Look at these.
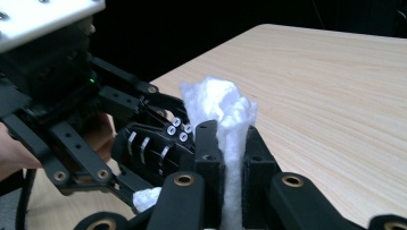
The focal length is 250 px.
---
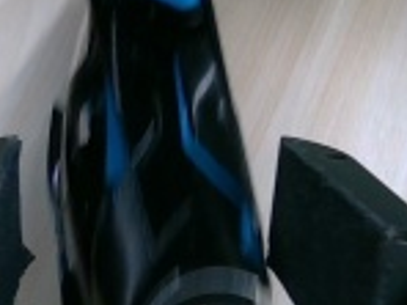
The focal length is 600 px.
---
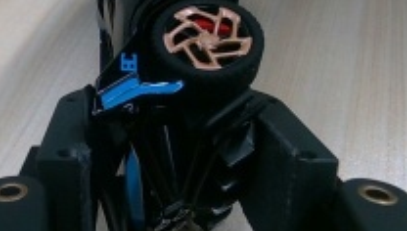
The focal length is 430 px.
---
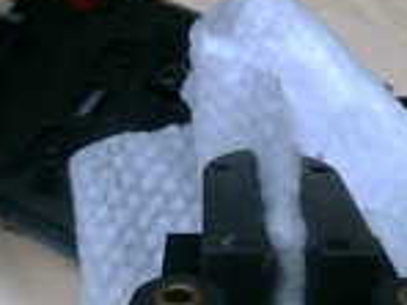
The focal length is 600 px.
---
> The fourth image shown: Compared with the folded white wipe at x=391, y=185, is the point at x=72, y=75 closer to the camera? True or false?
false
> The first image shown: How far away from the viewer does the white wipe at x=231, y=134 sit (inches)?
Approximately 3.5 inches.
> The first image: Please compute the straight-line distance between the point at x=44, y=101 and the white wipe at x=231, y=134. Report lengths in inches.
approx 4.9 inches
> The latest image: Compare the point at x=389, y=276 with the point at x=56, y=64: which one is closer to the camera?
the point at x=389, y=276
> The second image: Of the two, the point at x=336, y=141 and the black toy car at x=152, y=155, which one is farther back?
Looks like the point at x=336, y=141.
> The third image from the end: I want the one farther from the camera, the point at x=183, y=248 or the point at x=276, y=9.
The farther one is the point at x=276, y=9.
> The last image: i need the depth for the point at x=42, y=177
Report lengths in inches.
It's 5.0 inches away.
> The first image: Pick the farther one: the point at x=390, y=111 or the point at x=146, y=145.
It's the point at x=390, y=111.
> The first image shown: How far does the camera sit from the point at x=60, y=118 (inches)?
It's about 5.9 inches away.
